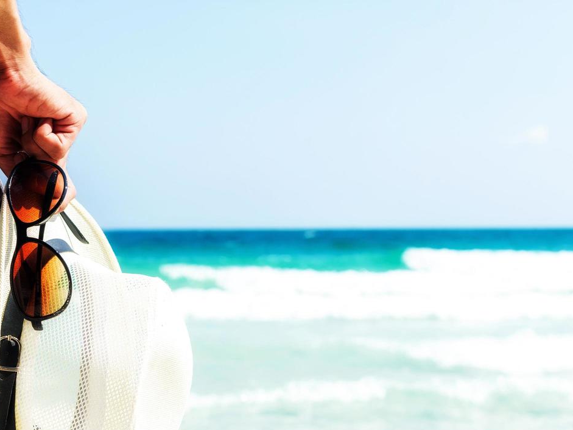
(1) Estimate the physical length of the sunglasses from the picture. Use millimeters.
Solution: 133
(2) I'm about to grab the orange mirrored lens @ 39,280. How wide is it? Use millimeters.
Solution: 62
(3) Estimate depth: the orange mirrored lens @ 39,280. Use millimeters.
Solution: 823
(4) How far is the white straw hat from me, looking through this camera? Use millimeters.
Solution: 842
(5) What is the Euclidean distance between the orange mirrored lens @ 39,280 and the white straw hat @ 70,388? Use millimeters.
Solution: 97
